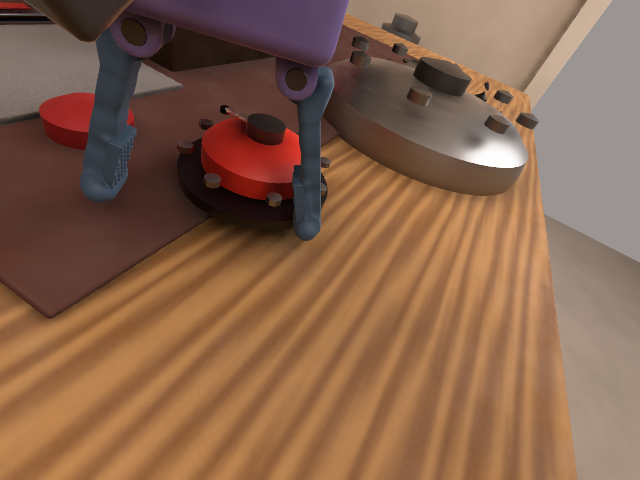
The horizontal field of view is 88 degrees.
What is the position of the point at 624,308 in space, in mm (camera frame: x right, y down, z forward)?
(1645, 370, 1774)

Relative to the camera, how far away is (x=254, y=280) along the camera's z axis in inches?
7.66

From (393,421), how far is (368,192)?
19.9cm

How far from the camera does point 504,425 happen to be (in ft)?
0.572

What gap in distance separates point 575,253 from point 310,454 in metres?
2.517

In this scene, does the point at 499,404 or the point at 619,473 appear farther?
the point at 619,473

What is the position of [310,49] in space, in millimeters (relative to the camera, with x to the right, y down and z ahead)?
(-4, -71, 122)

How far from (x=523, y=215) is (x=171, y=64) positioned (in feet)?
1.389

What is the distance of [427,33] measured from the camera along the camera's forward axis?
5.587ft

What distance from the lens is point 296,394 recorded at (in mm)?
154

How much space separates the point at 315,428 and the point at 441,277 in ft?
0.490

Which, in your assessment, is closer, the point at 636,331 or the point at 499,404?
the point at 499,404

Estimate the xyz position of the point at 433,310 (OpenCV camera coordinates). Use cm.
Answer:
(7.6, 4.7, 22.0)

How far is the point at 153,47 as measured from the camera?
130mm

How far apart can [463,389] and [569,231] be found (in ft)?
8.778

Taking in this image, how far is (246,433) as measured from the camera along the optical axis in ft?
0.448

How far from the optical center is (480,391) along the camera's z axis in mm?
185

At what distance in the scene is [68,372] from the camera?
0.134 m

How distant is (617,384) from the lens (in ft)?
4.403

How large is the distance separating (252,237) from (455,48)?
1.907 metres

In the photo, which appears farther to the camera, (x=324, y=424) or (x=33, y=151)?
(x=33, y=151)

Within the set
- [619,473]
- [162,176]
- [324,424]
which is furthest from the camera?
[619,473]

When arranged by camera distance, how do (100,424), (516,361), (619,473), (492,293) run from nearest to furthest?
(100,424)
(516,361)
(492,293)
(619,473)
